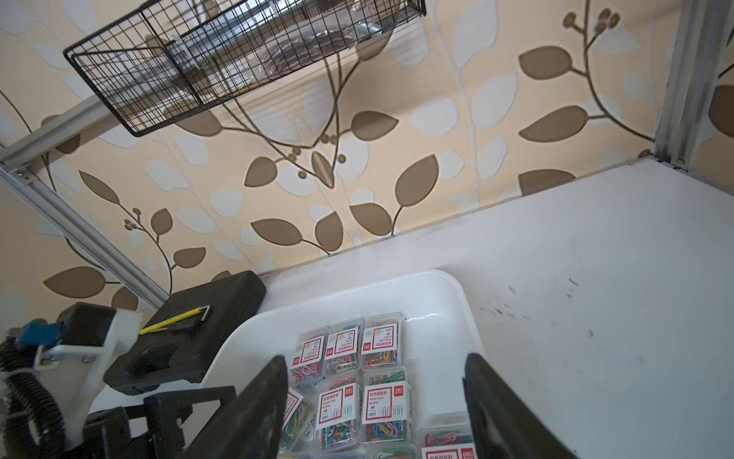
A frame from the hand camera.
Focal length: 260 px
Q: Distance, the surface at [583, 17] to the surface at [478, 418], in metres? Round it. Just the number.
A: 0.52
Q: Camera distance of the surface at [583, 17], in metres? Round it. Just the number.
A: 0.37
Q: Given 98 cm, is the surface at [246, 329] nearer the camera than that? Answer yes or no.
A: yes
